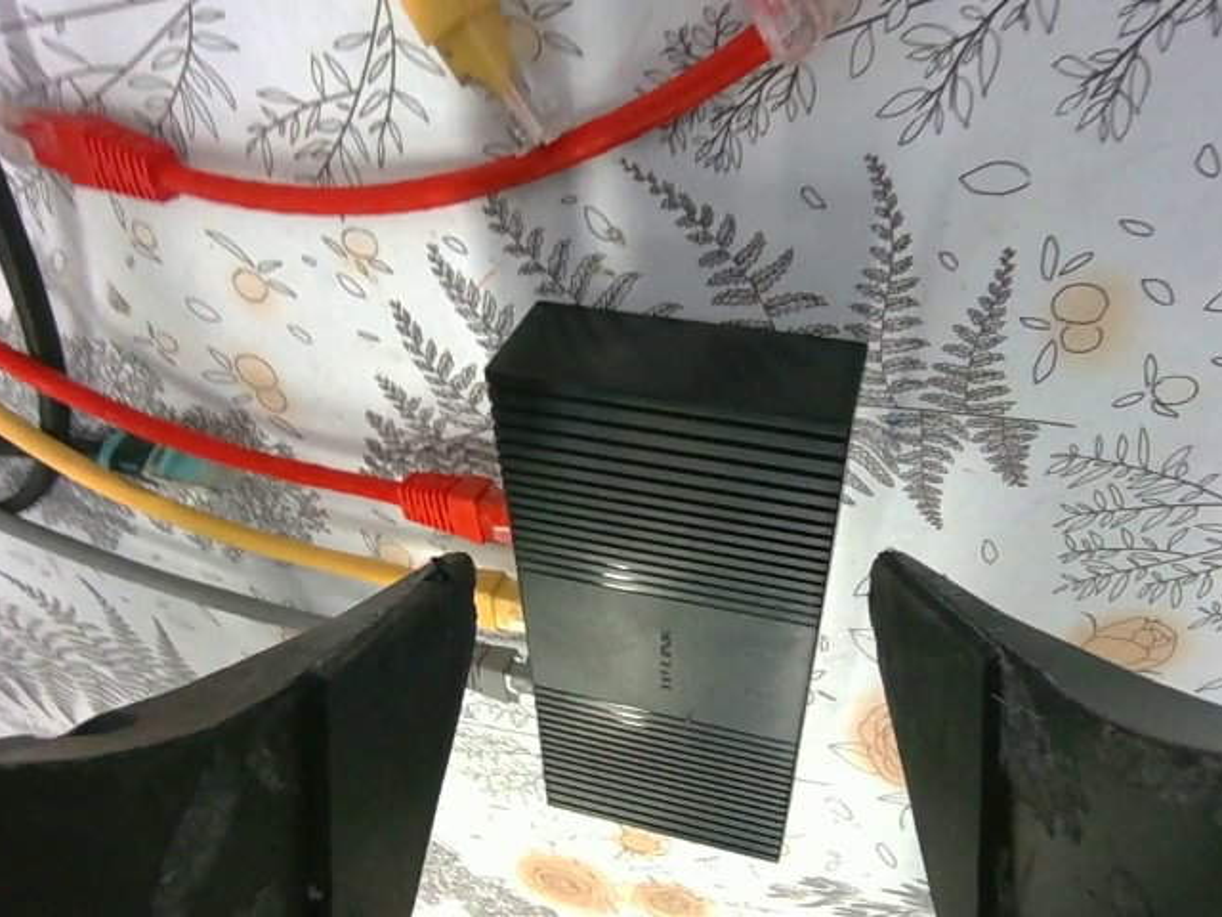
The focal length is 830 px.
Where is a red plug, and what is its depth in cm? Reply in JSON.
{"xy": [113, 161], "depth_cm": 16.3}
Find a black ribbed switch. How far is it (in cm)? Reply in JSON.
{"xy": [671, 421], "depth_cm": 14.2}
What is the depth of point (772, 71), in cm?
13.3
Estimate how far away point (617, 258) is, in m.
0.16
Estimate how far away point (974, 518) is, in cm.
17.2
